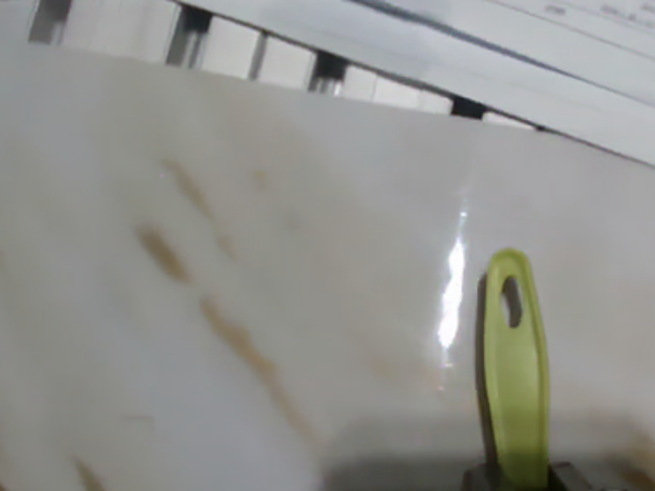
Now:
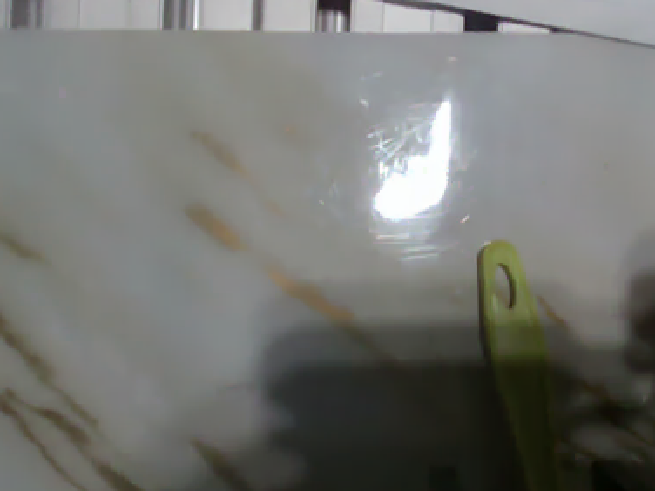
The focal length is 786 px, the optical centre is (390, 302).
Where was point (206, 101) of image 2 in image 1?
[186, 135]
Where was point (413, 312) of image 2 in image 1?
[343, 379]
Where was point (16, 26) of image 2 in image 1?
[32, 41]
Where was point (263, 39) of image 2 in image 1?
[254, 88]
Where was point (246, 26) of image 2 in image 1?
[242, 75]
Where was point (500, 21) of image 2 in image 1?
[487, 111]
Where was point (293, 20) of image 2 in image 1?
[288, 76]
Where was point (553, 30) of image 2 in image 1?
[537, 128]
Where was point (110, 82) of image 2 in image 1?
[101, 102]
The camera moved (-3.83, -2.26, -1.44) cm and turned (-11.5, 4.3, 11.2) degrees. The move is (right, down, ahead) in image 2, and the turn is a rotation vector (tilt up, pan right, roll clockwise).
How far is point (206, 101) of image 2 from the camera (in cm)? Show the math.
In image 1: (186, 135)
Lens distortion: small
Corrected for the turn = (186, 135) rotated by (11.5, -4.3, -11.2) degrees = (59, 9)
Disparity in x = 59 - 206 = -147 px
Pixels from centre = 59 - 390 = -331 px
Depth = (focal length * move right - pixels from centre * move ahead) / disparity = (786 * (-3.83) - (-331) * (-1.44)) / (-147) = (-3010.38 - 476.64) / (-147) = -3487.02 / (-147) = 23.7 cm
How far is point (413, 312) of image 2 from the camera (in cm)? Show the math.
In image 1: (343, 379)
Lens distortion: small
Corrected for the turn = (343, 379) rotated by (11.5, -4.3, -11.2) degrees = (284, 235)
Disparity in x = 284 - 413 = -129 px
Pixels from centre = 284 - 390 = -106 px
Depth = (focal length * move right - pixels from centre * move ahead) / disparity = (786 * (-3.83) - (-106) * (-1.44)) / (-129) = (-3010.38 - 152.64) / (-129) = -3163.02 / (-129) = 24.5 cm
